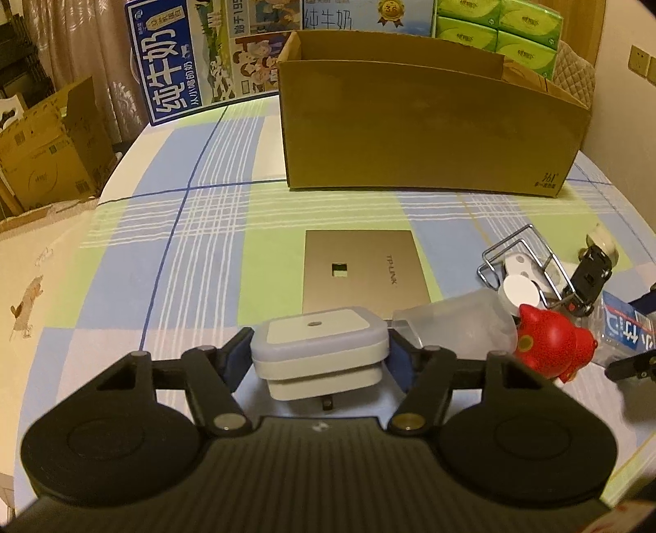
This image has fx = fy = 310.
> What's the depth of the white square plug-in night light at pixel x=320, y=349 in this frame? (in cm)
about 11.8 cm
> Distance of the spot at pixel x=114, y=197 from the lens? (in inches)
about 12.0 in
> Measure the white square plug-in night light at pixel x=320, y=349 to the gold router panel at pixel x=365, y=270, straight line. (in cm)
about 10.9 cm
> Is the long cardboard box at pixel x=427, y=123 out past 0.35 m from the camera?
no
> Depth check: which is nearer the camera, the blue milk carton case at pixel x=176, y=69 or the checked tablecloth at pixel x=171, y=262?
the checked tablecloth
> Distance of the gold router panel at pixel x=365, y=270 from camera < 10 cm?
no
